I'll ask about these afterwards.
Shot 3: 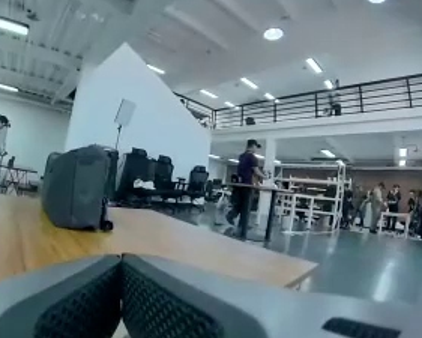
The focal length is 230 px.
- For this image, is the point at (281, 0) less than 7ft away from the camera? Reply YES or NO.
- NO.
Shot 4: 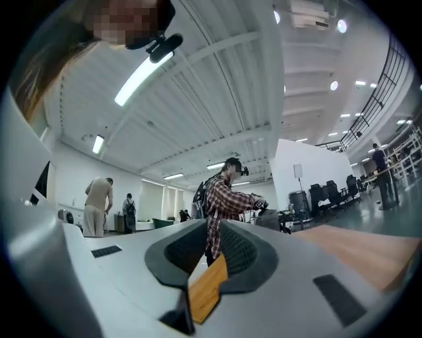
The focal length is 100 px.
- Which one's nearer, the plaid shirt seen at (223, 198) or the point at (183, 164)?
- The plaid shirt seen at (223, 198).
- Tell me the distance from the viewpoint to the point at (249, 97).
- 5.3ft.
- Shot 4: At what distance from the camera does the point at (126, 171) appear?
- 11.7ft.
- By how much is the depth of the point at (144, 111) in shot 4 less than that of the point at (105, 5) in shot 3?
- 0.9ft.
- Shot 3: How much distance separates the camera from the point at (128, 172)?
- 12.3ft.
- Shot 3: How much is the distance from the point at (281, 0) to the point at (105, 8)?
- 8.3ft.
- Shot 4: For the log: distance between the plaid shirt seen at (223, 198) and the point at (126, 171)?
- 16.0ft.
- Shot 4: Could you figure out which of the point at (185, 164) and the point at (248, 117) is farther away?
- The point at (185, 164).
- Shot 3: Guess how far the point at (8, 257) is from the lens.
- 1.0ft.
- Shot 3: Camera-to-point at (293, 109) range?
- 19.0ft.
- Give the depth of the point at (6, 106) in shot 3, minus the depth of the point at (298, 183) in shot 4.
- 1.9ft.
